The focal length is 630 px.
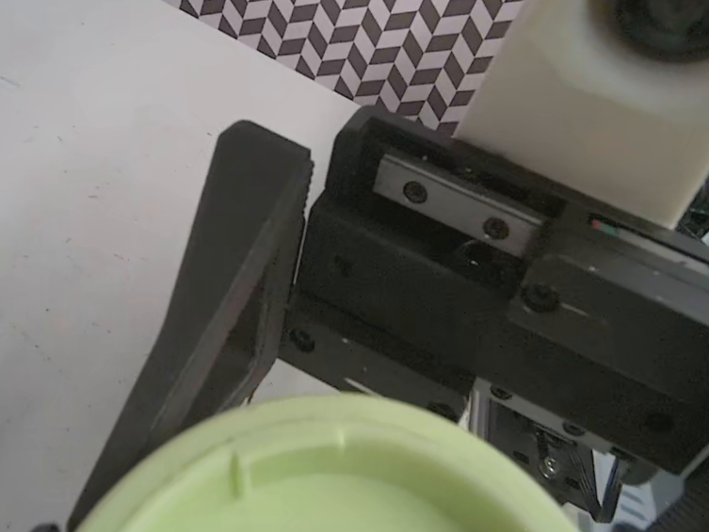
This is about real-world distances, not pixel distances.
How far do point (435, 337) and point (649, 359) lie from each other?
45 millimetres

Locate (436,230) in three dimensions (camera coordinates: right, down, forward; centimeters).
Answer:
(1.9, -0.9, 15.3)

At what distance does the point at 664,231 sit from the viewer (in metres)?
0.145

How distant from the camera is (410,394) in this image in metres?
0.167

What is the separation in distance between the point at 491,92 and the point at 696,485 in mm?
86

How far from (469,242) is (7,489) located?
0.772 ft

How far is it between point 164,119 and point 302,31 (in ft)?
0.824

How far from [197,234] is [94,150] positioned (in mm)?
350

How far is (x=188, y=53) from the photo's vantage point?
55.6cm

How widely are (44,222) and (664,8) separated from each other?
35.9 cm

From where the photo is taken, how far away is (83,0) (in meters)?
0.541

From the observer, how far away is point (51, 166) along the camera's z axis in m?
0.397

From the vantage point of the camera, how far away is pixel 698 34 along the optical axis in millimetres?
93

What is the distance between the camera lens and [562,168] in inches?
5.70

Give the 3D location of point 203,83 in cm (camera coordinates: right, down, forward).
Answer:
(-13.2, -15.1, 53.4)

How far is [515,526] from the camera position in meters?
0.091

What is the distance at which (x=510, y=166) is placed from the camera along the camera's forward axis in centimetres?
14.7

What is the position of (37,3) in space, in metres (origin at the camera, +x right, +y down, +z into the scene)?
(-0.279, -0.216, 0.511)
